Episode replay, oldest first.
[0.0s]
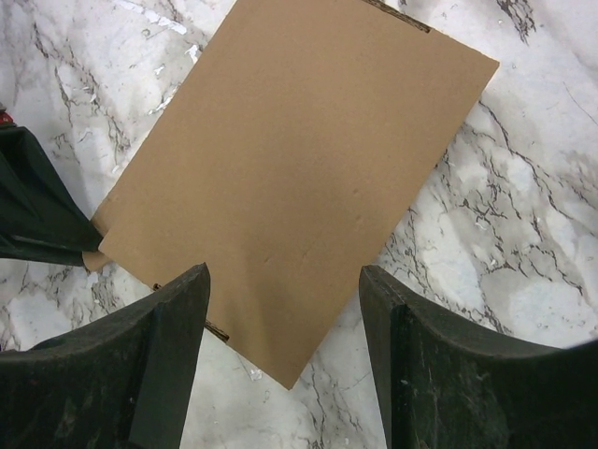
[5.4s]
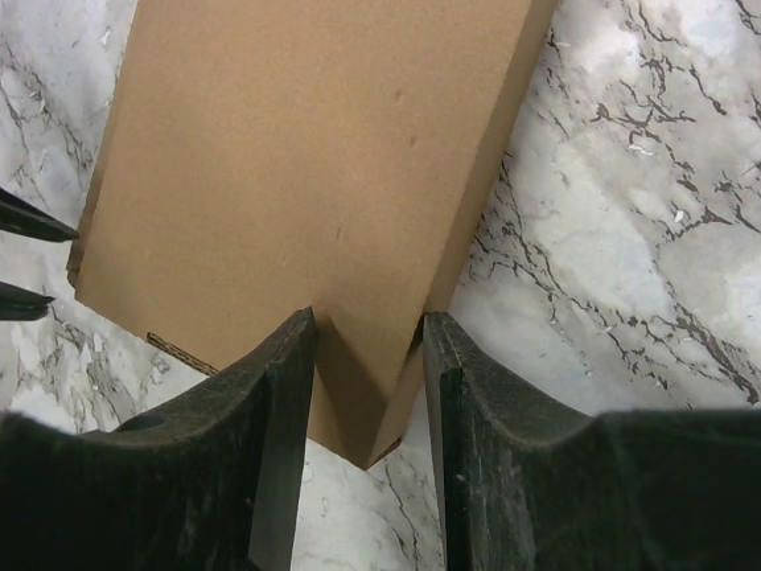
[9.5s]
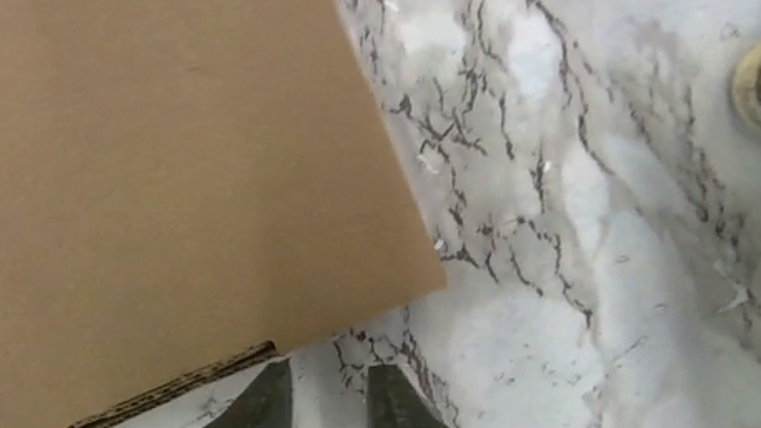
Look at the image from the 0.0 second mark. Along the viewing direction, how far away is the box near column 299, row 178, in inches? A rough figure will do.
Somewhere near 8 inches.
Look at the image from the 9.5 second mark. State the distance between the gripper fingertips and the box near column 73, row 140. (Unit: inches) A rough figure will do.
Estimated at 3 inches.
